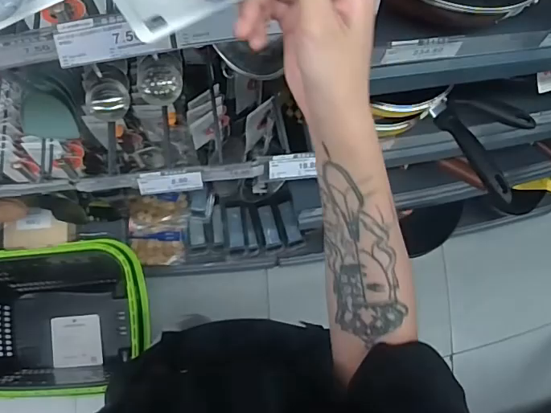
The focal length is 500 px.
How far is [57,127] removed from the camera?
75.7cm

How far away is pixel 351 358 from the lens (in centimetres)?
42.7

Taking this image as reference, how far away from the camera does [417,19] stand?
524mm

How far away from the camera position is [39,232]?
134.1 cm

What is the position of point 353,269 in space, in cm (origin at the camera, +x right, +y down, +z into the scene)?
(6.6, 5.2, 40.4)

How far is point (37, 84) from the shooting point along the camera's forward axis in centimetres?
67.8

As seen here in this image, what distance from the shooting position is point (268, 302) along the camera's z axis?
61.04 inches

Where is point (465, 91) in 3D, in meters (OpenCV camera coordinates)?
(0.338, -0.172, 0.798)

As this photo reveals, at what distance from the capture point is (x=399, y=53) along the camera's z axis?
52.4cm

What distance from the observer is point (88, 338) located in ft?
4.69

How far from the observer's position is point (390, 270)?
0.39 m

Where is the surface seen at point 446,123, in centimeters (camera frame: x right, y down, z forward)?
(26.7, -11.0, 71.9)
